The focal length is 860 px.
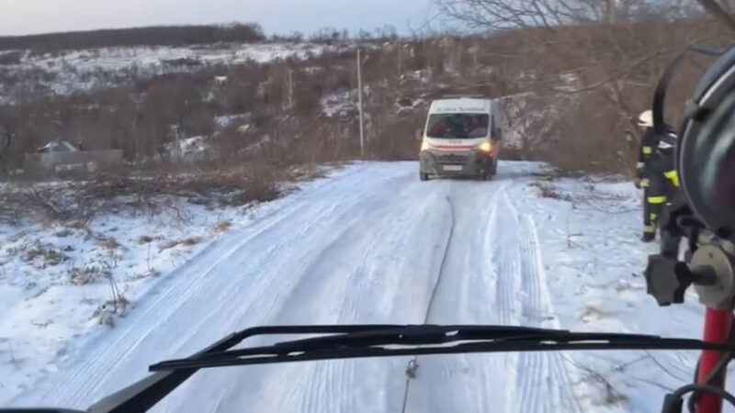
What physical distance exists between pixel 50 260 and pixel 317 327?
28.9 feet

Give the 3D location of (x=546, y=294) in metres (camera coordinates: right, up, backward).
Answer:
(1.77, -0.87, -8.49)

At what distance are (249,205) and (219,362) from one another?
13.6m

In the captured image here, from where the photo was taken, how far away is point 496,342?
7.27 ft

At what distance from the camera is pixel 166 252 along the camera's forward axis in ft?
35.9

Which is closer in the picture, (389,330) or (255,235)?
(389,330)

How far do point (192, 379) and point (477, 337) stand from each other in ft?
13.1

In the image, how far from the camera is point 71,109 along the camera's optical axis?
2692 inches

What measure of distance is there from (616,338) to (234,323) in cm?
582

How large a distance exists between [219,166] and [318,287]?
52.7ft

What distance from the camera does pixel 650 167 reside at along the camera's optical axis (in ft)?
33.3

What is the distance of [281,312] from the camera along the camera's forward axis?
7.99 m

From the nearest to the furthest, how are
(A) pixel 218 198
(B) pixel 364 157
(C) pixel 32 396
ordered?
(C) pixel 32 396
(A) pixel 218 198
(B) pixel 364 157

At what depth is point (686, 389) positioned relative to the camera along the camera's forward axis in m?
1.67

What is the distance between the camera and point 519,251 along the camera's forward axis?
35.7ft

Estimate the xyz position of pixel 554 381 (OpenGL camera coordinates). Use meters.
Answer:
(1.28, -1.20, -5.87)

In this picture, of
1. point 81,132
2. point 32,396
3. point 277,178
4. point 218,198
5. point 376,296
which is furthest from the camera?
point 81,132

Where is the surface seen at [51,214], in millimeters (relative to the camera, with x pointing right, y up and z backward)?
(-5055, -125, -13719)

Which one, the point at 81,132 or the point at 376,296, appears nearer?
the point at 376,296

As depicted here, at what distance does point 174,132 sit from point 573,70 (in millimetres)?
53105

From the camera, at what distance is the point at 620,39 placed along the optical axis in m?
15.9

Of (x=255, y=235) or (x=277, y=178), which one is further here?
(x=277, y=178)

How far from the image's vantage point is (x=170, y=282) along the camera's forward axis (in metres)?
9.38
